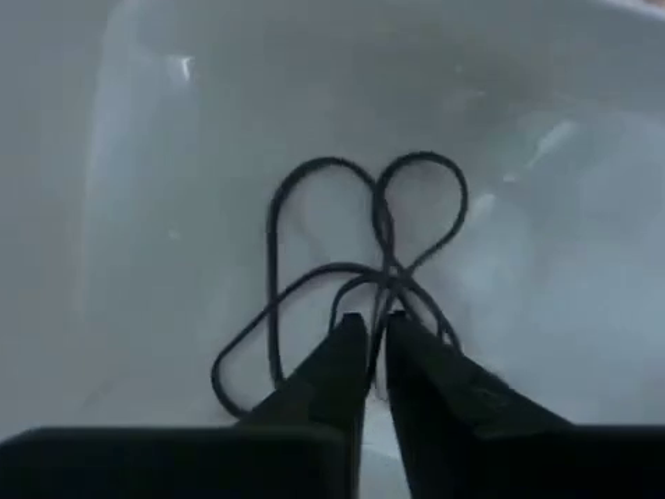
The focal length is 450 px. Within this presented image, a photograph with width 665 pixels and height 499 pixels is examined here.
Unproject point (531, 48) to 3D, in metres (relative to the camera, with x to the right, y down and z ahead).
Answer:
(0.053, -0.053, 0.119)

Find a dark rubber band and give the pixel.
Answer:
(345, 208)

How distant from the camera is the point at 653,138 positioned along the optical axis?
0.116m

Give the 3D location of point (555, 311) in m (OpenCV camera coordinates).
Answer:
(0.066, 0.018, 0.133)

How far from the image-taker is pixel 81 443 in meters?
0.035

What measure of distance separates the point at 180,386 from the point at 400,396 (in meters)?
0.093

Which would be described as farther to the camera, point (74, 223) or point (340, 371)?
point (74, 223)

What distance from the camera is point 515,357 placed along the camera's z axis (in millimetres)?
138

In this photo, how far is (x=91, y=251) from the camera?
140 mm

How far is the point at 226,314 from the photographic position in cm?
14.4

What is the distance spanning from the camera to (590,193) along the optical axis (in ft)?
0.401

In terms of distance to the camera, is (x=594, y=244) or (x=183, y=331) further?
(x=183, y=331)

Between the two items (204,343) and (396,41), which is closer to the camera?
(396,41)

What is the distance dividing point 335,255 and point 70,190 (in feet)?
0.261

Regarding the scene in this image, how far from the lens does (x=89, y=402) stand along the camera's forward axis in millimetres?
144

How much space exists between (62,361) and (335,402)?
11.3 cm

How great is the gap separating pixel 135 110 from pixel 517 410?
12.4 centimetres

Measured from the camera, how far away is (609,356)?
13.5cm
